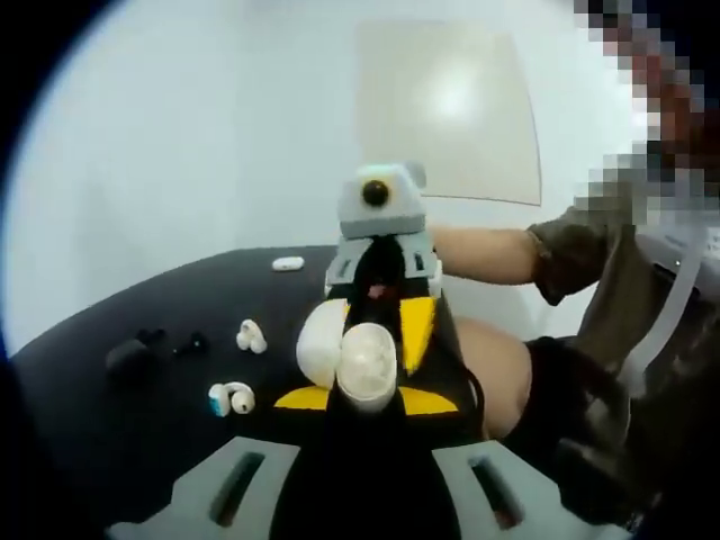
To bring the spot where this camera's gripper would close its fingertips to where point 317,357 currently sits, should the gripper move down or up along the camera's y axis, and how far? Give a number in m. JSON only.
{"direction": "up", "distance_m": 0.019}

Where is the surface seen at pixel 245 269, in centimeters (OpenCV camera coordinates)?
(-25.4, -1.6, 45.3)

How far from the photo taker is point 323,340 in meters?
0.093

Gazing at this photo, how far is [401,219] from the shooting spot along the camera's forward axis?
0.193 meters

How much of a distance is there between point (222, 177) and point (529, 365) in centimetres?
96.6

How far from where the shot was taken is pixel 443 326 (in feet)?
0.660

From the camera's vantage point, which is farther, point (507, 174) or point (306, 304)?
point (507, 174)

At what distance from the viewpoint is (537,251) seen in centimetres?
27.5

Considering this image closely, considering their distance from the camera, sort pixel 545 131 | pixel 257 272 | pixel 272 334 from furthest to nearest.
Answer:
pixel 545 131, pixel 257 272, pixel 272 334

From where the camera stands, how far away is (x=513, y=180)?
60.6 centimetres

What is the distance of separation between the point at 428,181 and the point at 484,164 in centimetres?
19.2

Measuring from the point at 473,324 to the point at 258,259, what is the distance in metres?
0.497

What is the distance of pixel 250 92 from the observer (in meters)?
0.588

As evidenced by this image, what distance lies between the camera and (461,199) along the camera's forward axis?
65.3 cm

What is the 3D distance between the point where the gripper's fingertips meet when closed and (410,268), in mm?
80

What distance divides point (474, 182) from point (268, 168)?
656 mm

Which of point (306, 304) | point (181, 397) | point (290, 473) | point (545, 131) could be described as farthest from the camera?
point (545, 131)

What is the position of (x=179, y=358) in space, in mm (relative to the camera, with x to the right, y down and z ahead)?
(-158, 68, 146)

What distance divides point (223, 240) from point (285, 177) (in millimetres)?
324

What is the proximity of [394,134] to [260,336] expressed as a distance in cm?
66.6

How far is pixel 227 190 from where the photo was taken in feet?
2.348

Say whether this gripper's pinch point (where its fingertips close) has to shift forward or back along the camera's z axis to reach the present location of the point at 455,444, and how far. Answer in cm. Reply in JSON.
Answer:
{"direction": "back", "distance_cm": 6.7}

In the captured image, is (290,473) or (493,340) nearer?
(290,473)

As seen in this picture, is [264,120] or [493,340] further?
[264,120]

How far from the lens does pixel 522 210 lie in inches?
24.89

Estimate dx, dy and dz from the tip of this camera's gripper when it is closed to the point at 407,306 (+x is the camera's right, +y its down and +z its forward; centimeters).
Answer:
(2.7, -3.3, 1.9)

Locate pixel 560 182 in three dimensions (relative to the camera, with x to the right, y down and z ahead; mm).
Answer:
(673, -327, 574)
